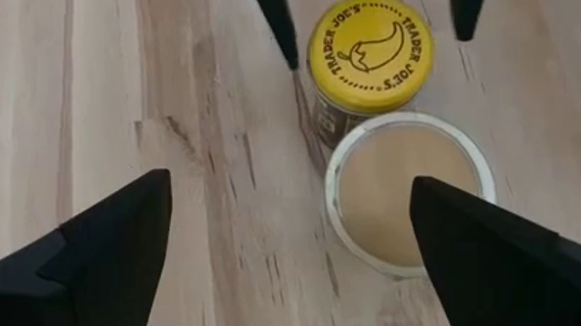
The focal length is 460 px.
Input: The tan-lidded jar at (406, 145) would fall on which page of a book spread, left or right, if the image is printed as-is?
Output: right
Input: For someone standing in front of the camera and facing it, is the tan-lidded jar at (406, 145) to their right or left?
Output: left
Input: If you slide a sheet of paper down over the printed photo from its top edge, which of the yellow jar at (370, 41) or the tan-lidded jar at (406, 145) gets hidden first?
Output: the yellow jar
